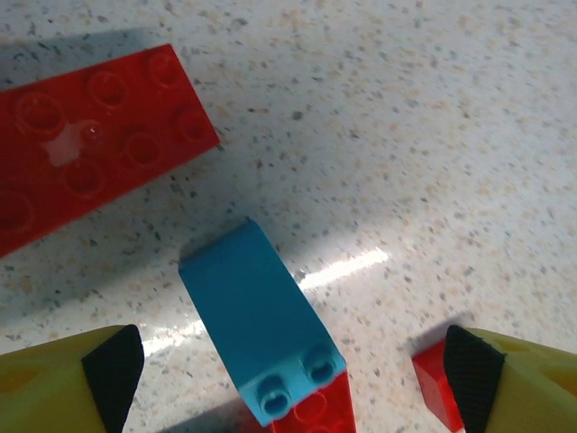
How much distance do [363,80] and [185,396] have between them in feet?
0.465

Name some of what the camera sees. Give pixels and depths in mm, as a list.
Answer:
- light blue brick (257, 325): 107 mm

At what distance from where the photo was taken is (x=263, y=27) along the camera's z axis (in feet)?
0.398

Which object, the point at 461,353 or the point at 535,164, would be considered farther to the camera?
the point at 535,164

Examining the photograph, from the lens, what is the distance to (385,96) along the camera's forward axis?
13.9cm

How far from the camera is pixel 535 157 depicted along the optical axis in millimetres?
166

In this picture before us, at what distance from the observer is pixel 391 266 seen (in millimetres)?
154

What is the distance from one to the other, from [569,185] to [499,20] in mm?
90

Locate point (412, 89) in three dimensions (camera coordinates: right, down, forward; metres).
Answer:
(0.050, -0.051, 0.142)

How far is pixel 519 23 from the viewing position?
0.494ft

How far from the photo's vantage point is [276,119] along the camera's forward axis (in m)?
0.128

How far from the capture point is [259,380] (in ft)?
0.332

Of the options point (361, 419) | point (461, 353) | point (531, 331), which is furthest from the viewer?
point (531, 331)

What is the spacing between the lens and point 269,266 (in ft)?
0.380

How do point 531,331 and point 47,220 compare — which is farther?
point 531,331

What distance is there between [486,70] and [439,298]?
103 millimetres

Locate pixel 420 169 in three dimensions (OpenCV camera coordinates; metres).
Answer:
(0.056, -0.020, 0.149)

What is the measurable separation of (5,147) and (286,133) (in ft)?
0.273
